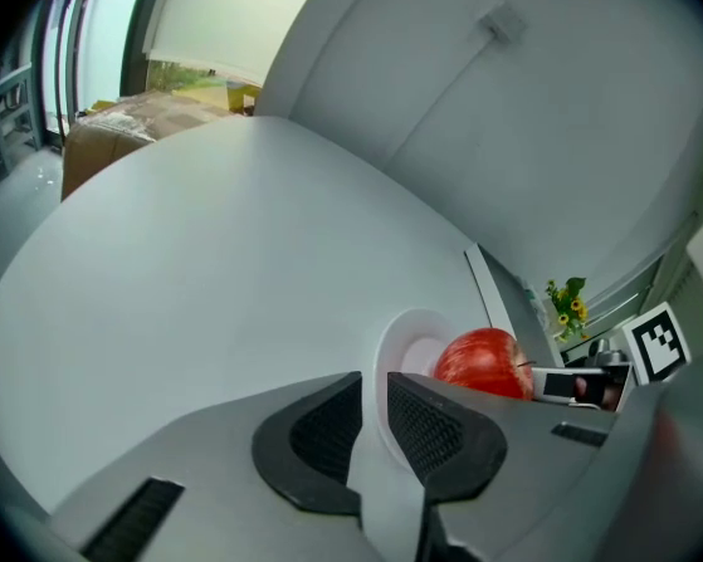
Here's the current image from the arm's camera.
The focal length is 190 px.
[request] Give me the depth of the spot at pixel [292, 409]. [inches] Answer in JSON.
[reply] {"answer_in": 2.5}
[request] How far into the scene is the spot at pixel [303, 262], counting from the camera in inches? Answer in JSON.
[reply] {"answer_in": 6.3}
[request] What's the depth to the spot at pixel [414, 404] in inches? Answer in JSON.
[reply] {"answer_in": 3.1}
